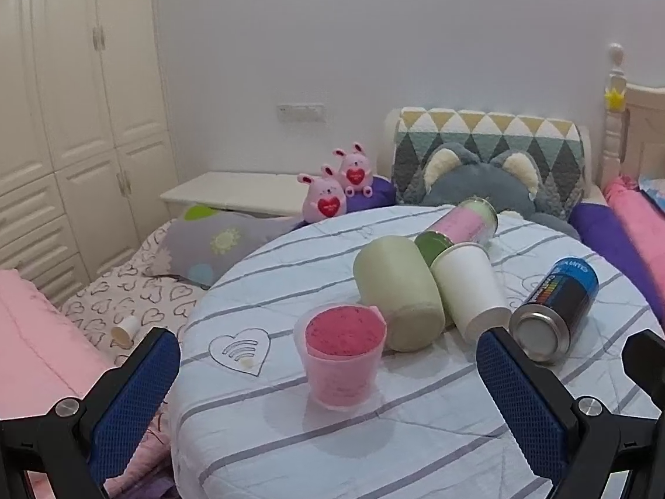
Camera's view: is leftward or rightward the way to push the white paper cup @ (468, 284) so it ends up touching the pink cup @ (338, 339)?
leftward
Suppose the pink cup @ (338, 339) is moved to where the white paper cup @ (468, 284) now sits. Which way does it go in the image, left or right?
right
